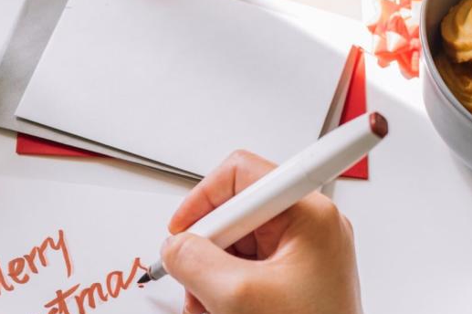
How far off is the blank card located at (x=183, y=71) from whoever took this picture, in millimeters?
764 millimeters.
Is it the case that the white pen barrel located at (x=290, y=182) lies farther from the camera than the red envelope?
Nope.
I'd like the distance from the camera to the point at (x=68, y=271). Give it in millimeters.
707 millimeters.
